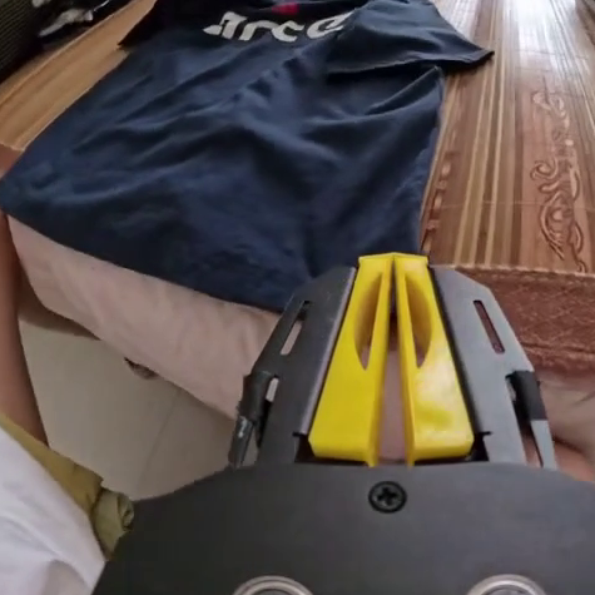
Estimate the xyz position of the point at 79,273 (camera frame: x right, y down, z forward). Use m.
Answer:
(-0.308, -0.018, 0.467)

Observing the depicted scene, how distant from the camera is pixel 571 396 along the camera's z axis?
21.5 centimetres

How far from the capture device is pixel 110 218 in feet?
1.396

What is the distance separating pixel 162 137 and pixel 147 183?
0.099 meters

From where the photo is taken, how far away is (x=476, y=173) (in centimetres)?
31.8

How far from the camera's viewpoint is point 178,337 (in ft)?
1.285

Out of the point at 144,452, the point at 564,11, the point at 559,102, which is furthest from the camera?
the point at 144,452

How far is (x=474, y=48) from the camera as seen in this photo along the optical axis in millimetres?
431

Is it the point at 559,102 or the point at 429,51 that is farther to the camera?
the point at 429,51

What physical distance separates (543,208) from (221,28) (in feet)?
2.389

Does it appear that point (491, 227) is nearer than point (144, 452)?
Yes

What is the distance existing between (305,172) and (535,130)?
0.894 feet

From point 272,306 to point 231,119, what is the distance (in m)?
0.276

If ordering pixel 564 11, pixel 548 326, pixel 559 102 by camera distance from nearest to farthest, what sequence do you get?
pixel 548 326, pixel 559 102, pixel 564 11

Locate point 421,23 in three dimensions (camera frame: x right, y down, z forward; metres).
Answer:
(0.199, -0.488, 0.481)

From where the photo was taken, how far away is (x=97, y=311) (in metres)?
0.481

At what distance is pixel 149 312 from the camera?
40.6 cm

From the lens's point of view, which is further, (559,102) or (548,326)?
(559,102)

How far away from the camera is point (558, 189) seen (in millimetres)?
263

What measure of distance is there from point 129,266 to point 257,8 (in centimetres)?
64.9

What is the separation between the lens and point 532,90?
1.107 ft

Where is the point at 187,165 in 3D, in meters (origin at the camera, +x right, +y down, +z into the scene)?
(-0.146, -0.157, 0.429)

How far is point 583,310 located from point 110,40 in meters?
1.345
